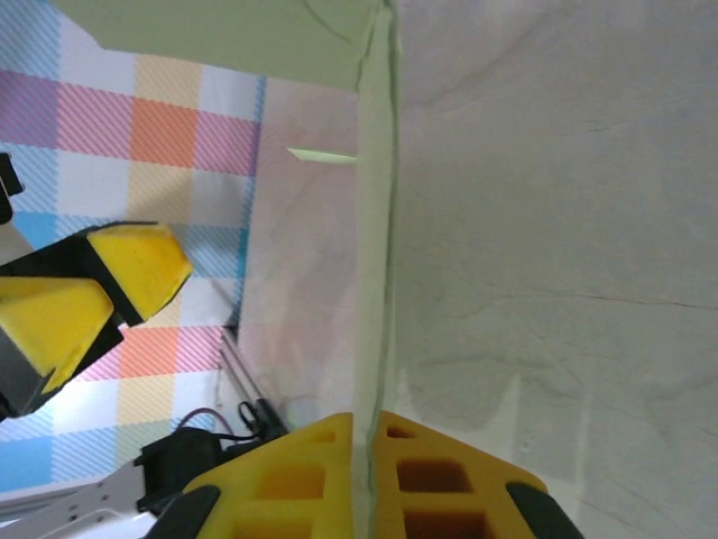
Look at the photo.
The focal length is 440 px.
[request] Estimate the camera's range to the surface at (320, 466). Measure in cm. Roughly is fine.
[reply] 7 cm
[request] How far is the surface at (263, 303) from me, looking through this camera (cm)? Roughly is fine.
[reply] 60 cm
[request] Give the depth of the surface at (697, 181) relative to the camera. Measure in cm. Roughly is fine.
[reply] 18 cm
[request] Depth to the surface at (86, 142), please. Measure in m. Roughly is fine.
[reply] 0.60 m
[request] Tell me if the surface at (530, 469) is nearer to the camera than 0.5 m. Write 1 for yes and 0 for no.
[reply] 1
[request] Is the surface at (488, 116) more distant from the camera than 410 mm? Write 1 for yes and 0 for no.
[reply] 0
